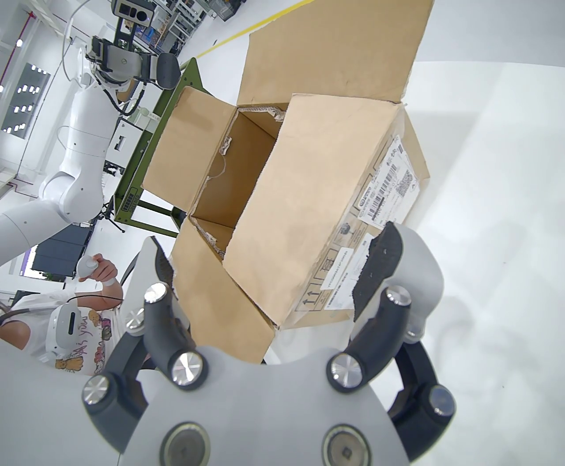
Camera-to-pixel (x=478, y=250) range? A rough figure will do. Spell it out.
twenty-three centimetres
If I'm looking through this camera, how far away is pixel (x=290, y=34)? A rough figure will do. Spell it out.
twenty-seven centimetres
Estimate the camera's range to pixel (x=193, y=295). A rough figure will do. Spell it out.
thirty-one centimetres
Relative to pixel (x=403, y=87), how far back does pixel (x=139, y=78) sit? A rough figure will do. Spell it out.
twenty-one centimetres
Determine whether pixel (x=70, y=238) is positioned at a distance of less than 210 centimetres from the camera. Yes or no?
no
